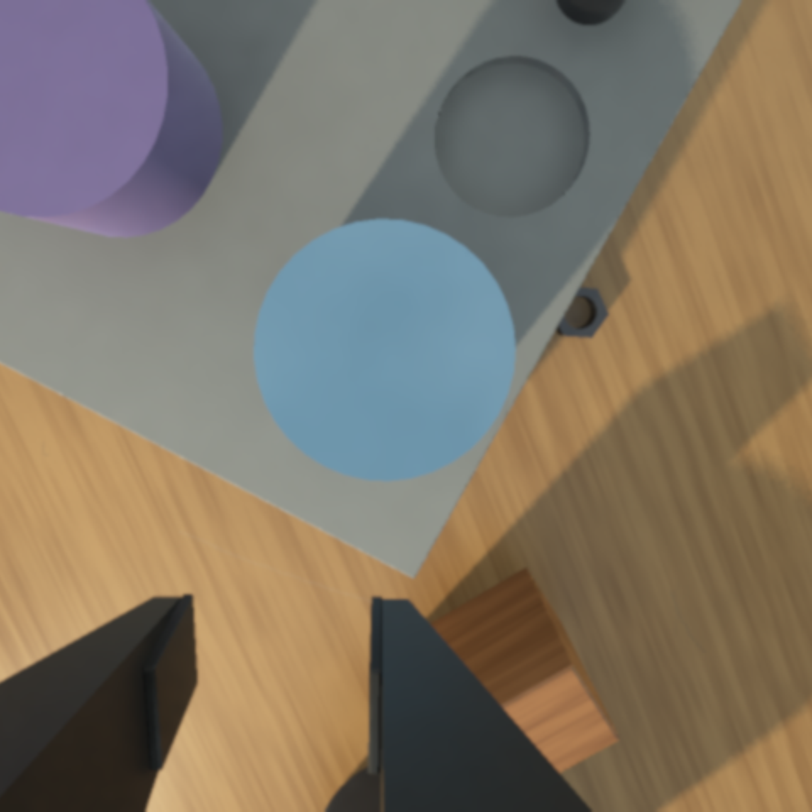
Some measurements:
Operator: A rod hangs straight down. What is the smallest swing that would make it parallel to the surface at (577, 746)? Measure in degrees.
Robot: 90
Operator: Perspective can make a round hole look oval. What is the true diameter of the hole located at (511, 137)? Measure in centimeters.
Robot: 3.9
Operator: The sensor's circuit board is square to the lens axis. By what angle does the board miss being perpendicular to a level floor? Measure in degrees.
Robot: 82
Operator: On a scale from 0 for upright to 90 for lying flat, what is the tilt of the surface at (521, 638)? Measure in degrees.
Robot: 0
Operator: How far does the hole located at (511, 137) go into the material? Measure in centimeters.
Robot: 0.5
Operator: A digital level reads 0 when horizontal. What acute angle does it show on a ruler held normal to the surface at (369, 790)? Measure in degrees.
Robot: 6
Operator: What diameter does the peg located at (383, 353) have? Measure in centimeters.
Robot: 5.4
